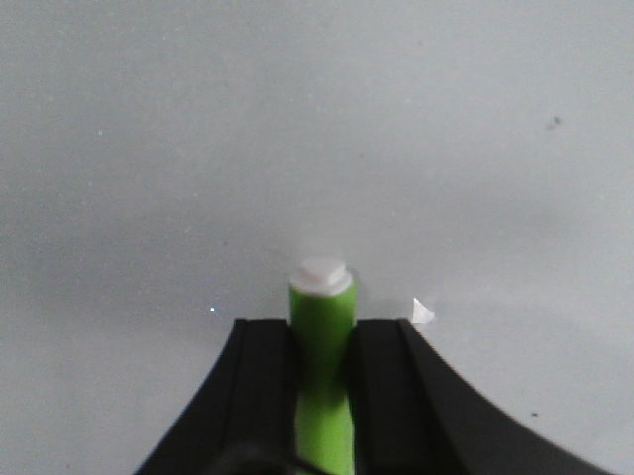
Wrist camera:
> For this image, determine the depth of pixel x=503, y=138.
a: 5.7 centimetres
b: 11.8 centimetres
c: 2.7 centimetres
b
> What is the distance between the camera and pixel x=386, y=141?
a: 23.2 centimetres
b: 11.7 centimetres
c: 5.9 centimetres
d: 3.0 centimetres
b
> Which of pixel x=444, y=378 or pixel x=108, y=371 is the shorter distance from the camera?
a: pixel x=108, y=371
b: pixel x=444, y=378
b
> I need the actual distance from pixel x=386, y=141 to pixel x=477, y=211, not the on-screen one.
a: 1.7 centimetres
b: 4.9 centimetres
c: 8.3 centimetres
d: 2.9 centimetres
d
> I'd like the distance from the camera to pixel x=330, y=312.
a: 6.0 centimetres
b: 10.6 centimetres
b
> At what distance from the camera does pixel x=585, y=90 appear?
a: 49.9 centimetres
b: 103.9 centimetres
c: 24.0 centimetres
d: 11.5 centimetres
d
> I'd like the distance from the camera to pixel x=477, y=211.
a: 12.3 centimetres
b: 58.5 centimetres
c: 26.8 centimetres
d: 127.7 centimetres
a
